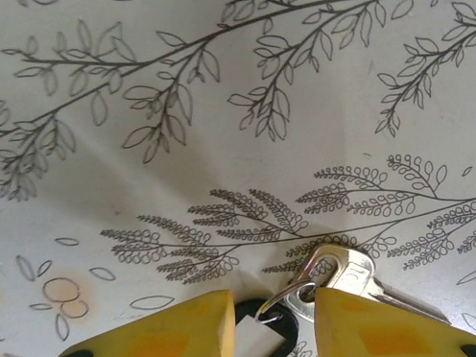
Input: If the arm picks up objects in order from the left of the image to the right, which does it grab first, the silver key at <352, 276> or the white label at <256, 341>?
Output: the white label
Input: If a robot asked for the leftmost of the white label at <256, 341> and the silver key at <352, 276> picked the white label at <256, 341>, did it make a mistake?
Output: no
